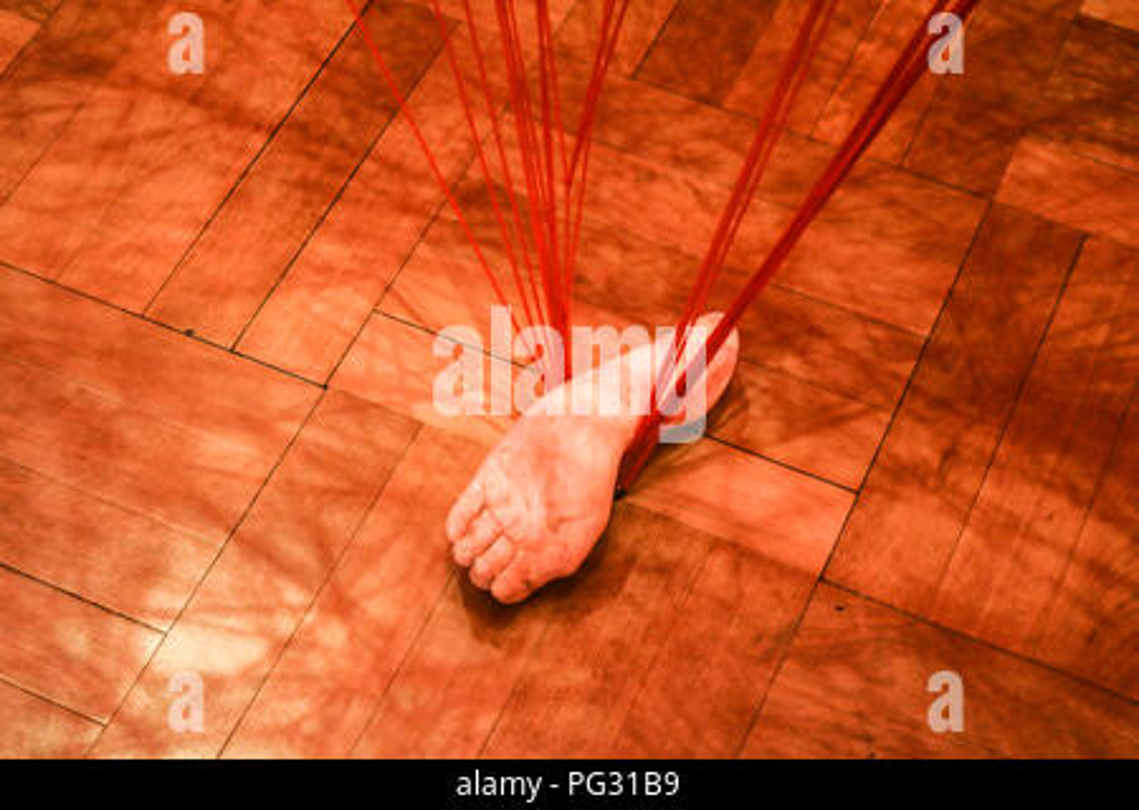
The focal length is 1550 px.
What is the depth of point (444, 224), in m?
1.08
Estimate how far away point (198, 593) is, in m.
0.97
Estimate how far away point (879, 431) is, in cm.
101.7
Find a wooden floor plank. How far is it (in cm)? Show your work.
Position in the image: (955, 413)
Edges: (874, 596), (1041, 221)
Apparent size = √((1041 − 874)² + (596 − 221)²) = 411 px
Actual size ≈ 27.0 cm
Depth = focal length × actual size / apparent size = 1550 × 27.0 / 411 = 101.8 cm
